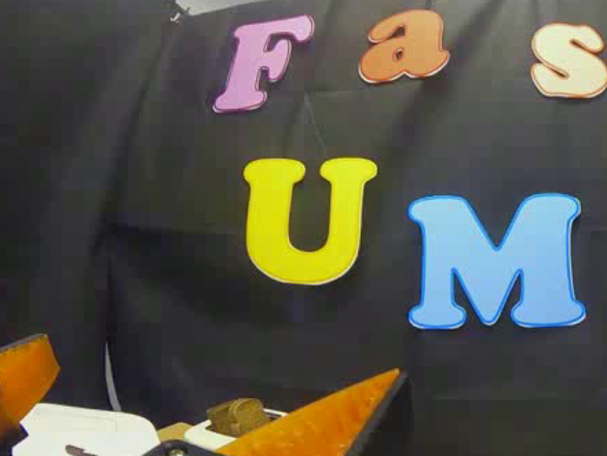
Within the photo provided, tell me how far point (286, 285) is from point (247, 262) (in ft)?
0.394

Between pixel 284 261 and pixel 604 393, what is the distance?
0.738 m

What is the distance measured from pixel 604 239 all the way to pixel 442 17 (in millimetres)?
776

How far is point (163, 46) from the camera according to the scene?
4.481 feet

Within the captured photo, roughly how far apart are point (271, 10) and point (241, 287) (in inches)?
35.15

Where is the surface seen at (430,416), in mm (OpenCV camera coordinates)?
(214, 438, 810)

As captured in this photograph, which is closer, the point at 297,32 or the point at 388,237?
the point at 388,237

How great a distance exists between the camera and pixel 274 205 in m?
1.047

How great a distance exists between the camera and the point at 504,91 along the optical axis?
2.915ft

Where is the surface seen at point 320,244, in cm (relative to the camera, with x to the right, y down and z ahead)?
(3.6, 4.0, 98.4)

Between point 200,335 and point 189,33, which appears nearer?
point 200,335

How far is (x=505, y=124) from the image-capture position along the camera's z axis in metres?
0.865

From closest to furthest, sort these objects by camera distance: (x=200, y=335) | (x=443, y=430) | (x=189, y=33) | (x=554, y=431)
1. (x=554, y=431)
2. (x=443, y=430)
3. (x=200, y=335)
4. (x=189, y=33)

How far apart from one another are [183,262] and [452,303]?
2.203ft

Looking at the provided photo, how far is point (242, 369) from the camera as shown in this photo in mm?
1025

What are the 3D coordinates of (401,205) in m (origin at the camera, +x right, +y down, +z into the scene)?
(0.208, -0.053, 0.926)

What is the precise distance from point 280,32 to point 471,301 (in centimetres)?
95.5

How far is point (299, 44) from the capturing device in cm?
115.1

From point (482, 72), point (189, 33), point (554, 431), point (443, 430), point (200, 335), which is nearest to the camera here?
point (554, 431)

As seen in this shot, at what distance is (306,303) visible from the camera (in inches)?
38.31

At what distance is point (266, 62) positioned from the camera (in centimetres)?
115.3

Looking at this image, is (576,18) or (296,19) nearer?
(576,18)

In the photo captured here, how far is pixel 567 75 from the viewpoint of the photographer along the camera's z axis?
0.827 metres
